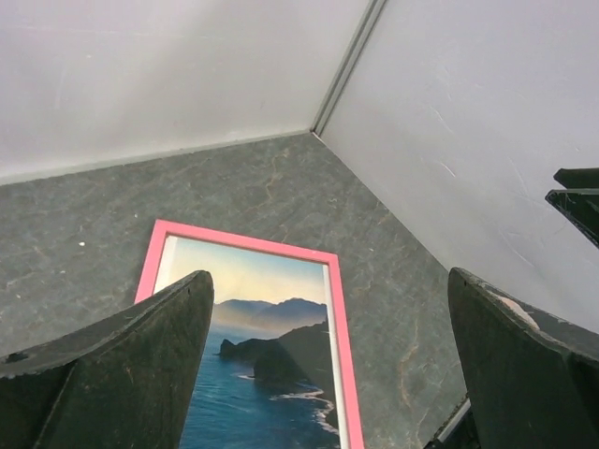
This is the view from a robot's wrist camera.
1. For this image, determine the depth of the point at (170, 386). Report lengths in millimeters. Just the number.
112
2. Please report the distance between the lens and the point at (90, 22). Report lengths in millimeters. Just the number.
601
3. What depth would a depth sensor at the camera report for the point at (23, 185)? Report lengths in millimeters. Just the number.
676
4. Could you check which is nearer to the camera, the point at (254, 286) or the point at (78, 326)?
point at (78, 326)
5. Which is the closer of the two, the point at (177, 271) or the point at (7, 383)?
point at (7, 383)
